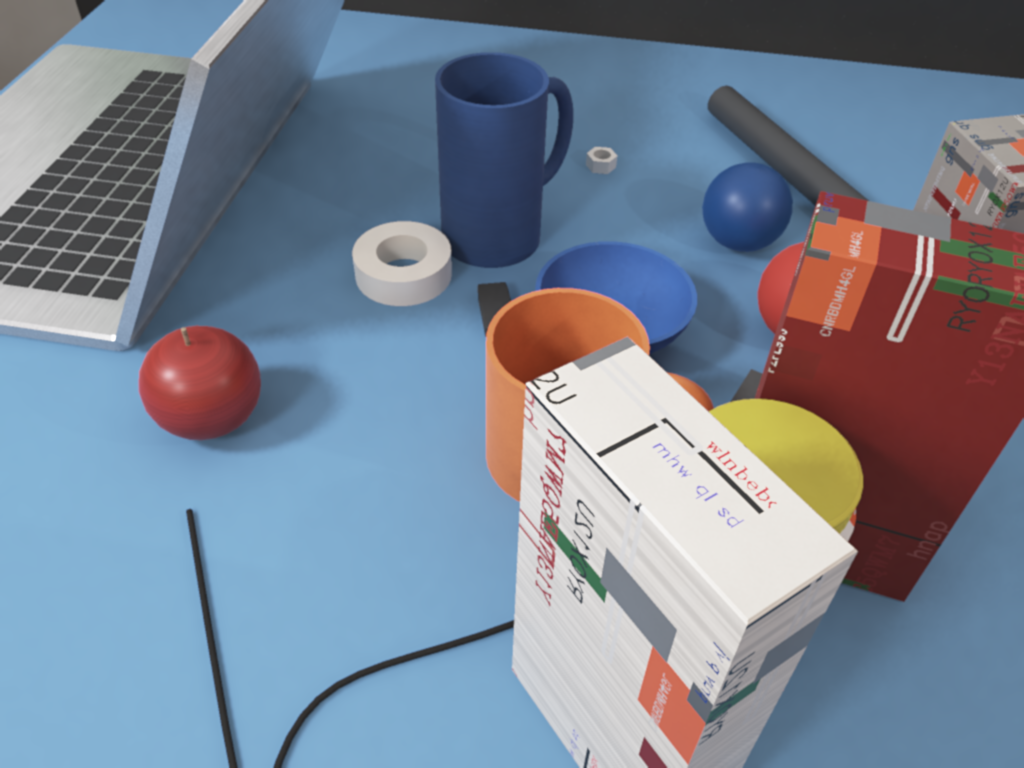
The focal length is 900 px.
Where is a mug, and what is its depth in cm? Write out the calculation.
Position in the image: (496, 154)
Edge pixels: (502, 53), (511, 264)
Apparent span = sqrt((511 - 502)^2 + (264 - 53)^2) = 211 px
Real span ≈ 12.7 cm
Depth = focal length * real span / apparent span = 900 * 12.7 / 211 = 54.2 cm
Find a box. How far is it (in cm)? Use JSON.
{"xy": [657, 570], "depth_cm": 23.7}
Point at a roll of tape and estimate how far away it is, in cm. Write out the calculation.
Position in the image: (407, 279)
Edge pixels: (354, 265), (450, 261)
Apparent span = sqrt((450 - 354)^2 + (265 - 261)^2) = 96 px
Real span ≈ 5.8 cm
Depth = focal length * real span / apparent span = 900 * 5.8 / 96 = 54.4 cm
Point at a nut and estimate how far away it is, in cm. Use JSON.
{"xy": [601, 160], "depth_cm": 65.4}
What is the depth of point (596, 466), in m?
0.244
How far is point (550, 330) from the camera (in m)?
0.459
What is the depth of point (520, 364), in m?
0.468
